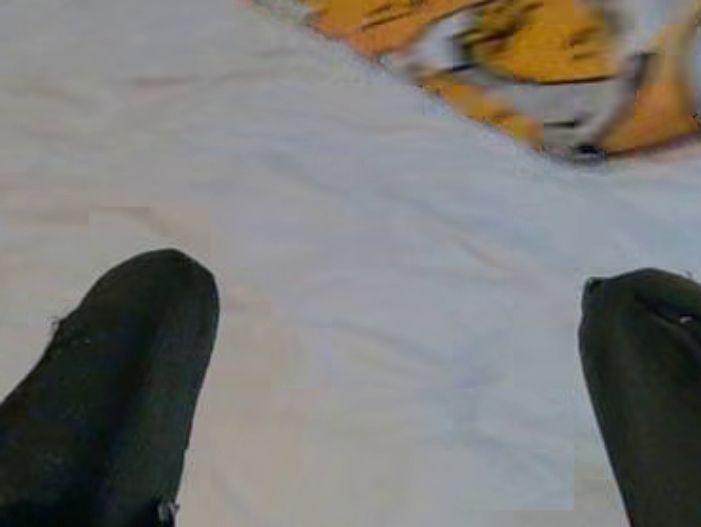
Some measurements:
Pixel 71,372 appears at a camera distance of 7.1 centimetres.
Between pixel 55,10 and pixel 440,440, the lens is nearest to pixel 440,440.
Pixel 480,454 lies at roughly 33.4 centimetres from the camera.
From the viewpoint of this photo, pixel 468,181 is 47.6 centimetres away.
